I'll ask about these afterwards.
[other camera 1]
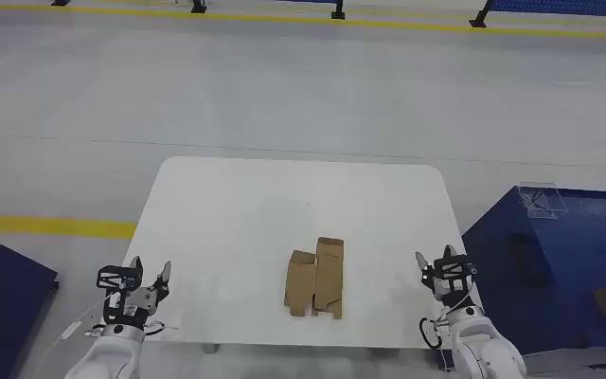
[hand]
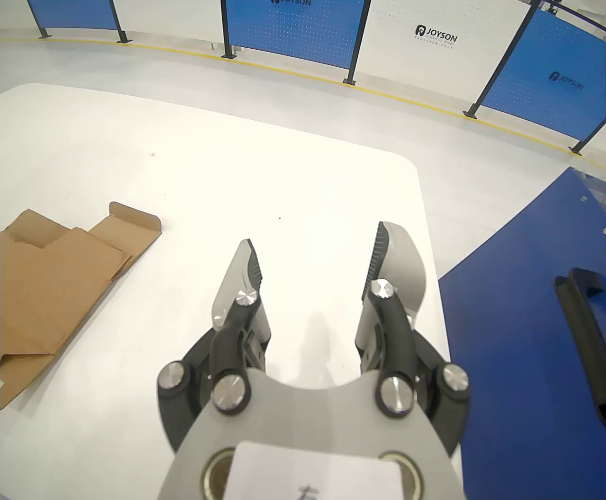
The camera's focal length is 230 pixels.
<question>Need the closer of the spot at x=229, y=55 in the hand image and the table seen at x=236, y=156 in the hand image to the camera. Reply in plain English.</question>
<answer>The table seen at x=236, y=156 in the hand image is the nearer one.</answer>
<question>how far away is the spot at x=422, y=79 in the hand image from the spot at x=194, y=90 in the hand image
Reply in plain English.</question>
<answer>Roughly 2471 millimetres.</answer>
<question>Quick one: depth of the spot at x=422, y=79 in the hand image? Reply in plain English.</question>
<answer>Its depth is about 2524 millimetres.</answer>
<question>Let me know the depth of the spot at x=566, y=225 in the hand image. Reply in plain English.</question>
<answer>The spot at x=566, y=225 in the hand image sits about 242 millimetres away.</answer>
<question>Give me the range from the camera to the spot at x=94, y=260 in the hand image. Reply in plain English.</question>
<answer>I'd estimate 232 millimetres.</answer>
